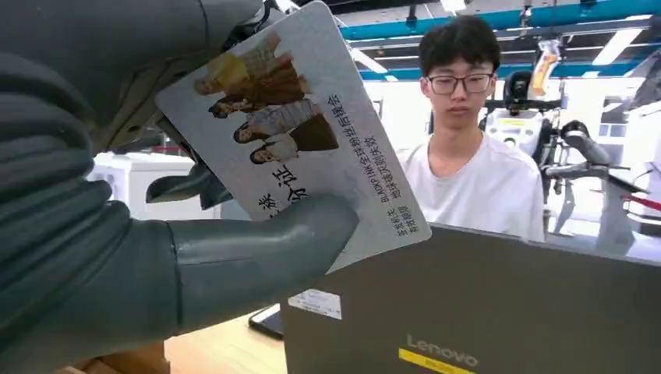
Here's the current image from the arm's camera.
From the camera, how far is the spot at (138, 206)?
(a) 132 mm
(b) 1290 mm
(c) 283 mm
(d) 604 mm
d

How far away does the spot at (440, 236) sit from the point where this was shot?
(a) 127 mm
(b) 270 mm
b

What depth does the camera see the spot at (173, 209) at?
(a) 408 mm
(b) 657 mm
(c) 1058 mm
(d) 254 mm
b

How much distance lies between the spot at (173, 209) and the spot at (138, 206), point to point?
(a) 66 mm
(b) 31 mm
a

